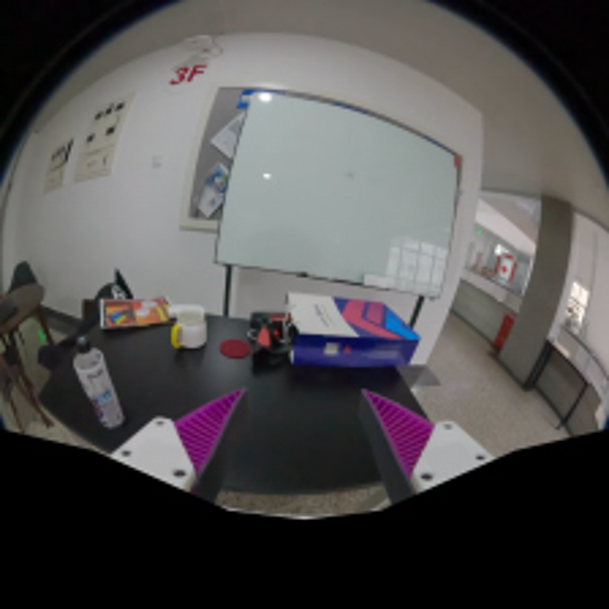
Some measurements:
Q: For this image, determine the depth of the small pale yellowish cup-like container at (188, 327).
A: Around 0.57 meters
Q: For this image, determine the depth of the surface at (156, 371).
A: Around 0.48 meters
Q: For this image, determine the depth of the surface at (485, 281).
A: Around 3.51 meters
